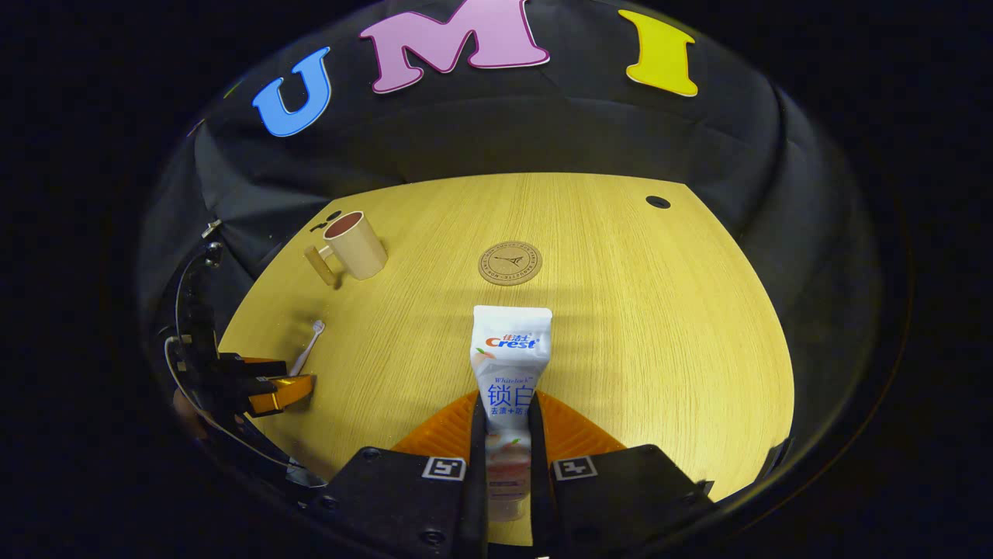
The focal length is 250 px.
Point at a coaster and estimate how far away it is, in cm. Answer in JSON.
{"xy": [509, 264], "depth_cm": 35.8}
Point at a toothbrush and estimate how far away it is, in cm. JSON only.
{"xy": [300, 362], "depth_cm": 26.5}
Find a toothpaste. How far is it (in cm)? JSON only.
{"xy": [509, 365], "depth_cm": 12.4}
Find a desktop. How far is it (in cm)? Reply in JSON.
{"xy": [666, 326], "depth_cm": 24.7}
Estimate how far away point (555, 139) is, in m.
0.450
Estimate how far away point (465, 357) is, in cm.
26.4
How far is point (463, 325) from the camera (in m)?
0.295
